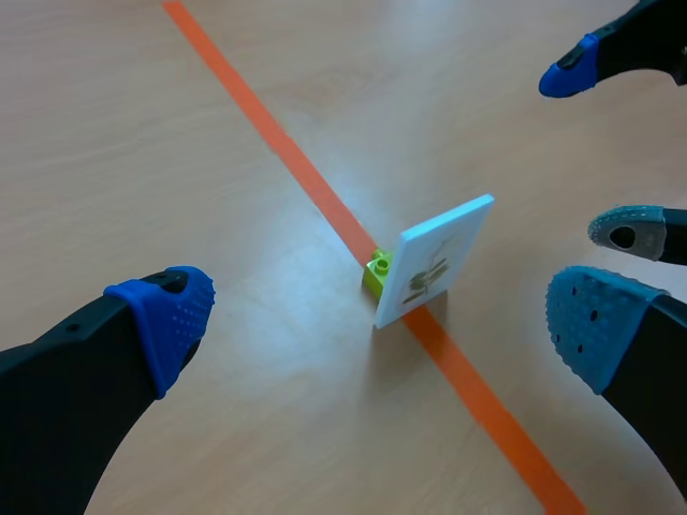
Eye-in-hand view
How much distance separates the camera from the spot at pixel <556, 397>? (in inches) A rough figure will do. 10 inches
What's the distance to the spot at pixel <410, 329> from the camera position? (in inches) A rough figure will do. 11 inches
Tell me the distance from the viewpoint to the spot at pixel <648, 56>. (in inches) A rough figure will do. 9 inches
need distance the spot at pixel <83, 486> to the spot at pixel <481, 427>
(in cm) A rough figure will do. 22 centimeters
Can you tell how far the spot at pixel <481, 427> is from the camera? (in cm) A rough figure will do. 24 centimeters
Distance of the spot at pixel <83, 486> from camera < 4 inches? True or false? True
